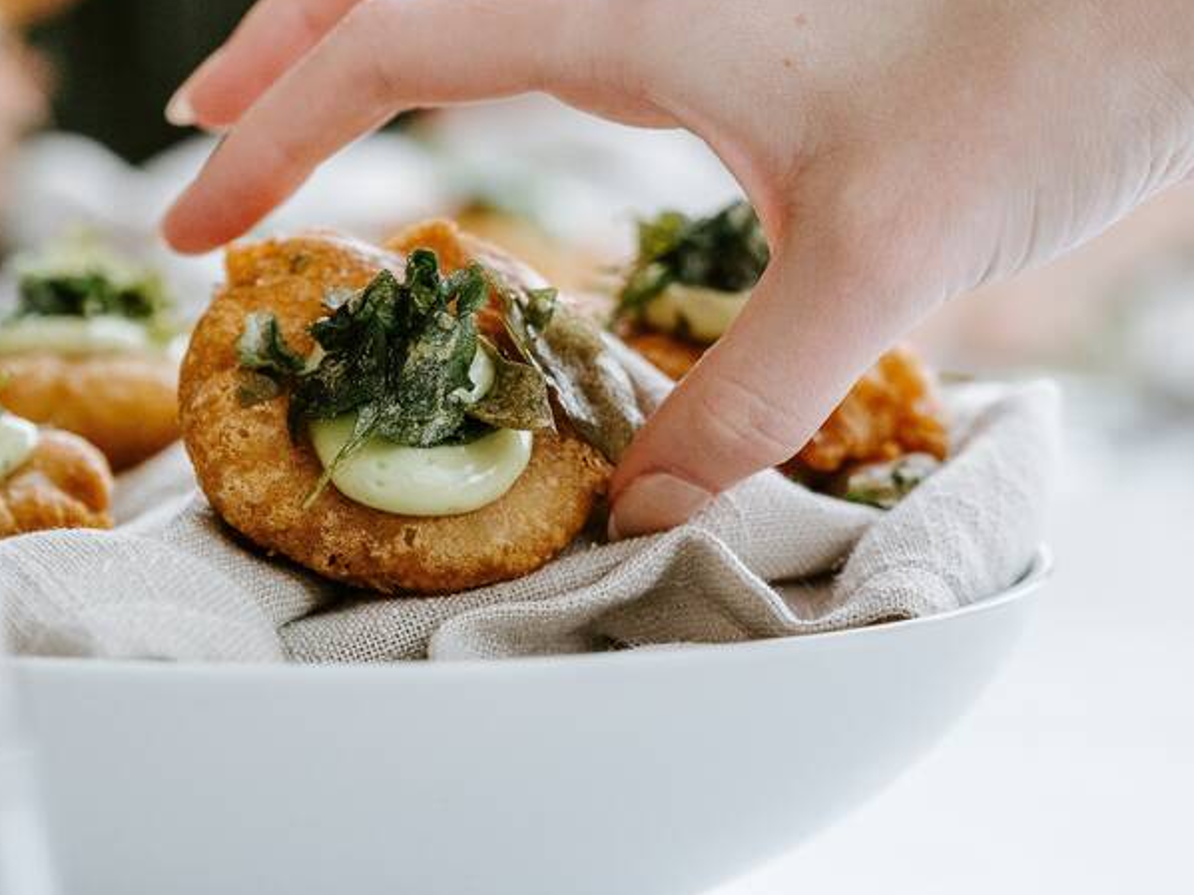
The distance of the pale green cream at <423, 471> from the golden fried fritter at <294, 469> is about 20 mm.
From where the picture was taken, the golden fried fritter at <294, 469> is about 376 mm away.
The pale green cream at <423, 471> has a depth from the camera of 369 mm.
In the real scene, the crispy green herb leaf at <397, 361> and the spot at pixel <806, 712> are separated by 77 mm, point to point.
